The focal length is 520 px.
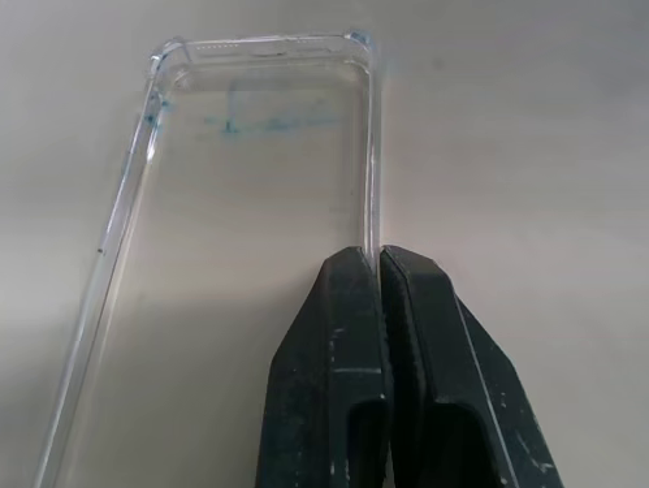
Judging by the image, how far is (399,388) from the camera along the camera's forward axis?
68mm

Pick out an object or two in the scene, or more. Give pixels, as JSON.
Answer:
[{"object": "clear case", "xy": [238, 250]}]

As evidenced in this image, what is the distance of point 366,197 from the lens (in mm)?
109

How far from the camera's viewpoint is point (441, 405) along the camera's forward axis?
0.198ft

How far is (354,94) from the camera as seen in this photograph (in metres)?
0.12

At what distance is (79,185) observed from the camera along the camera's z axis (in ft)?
0.39

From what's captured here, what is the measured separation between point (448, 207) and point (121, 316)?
7.1 centimetres

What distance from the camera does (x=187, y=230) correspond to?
0.11 meters

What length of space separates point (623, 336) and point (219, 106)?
102 millimetres

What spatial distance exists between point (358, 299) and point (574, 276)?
5.1cm

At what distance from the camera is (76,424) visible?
9.6 centimetres

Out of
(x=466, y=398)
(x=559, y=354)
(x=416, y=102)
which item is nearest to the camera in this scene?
(x=466, y=398)

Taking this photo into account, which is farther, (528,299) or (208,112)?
(208,112)

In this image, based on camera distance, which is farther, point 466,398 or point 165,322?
point 165,322

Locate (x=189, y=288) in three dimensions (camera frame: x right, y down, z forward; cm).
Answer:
(-2.8, 0.9, 10.7)

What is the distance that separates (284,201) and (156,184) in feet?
0.10

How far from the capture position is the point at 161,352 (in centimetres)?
10.1

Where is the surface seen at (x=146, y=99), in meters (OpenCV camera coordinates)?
(-0.044, -0.036, 0.127)
